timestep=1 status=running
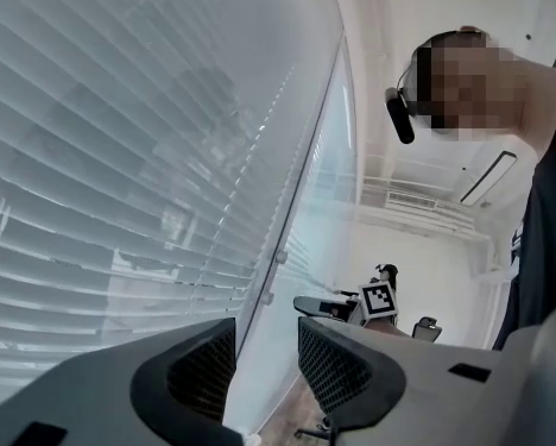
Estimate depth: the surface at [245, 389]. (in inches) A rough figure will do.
18 inches
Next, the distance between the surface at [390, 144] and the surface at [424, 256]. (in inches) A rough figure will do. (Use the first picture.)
91 inches
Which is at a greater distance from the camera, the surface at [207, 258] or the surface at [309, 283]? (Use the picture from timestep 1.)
the surface at [309, 283]
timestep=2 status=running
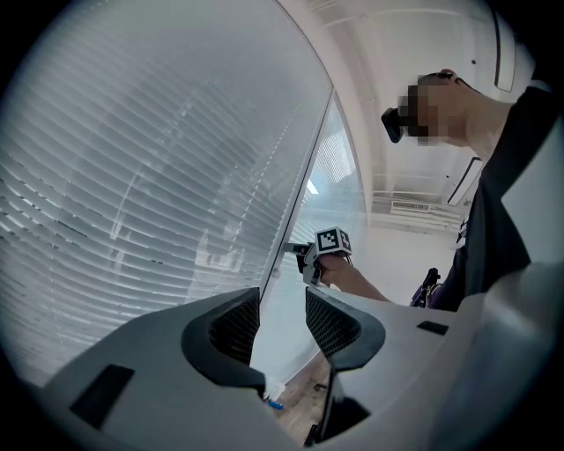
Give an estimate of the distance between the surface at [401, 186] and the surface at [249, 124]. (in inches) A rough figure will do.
139 inches
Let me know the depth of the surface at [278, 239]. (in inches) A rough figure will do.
18 inches
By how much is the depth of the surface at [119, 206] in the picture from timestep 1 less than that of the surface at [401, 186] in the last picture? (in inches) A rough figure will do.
88 inches
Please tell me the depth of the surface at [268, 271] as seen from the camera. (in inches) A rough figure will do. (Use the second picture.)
17 inches
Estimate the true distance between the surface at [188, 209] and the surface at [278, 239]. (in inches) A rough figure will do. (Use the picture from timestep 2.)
11 inches
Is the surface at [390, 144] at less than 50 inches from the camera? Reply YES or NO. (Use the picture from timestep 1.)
NO
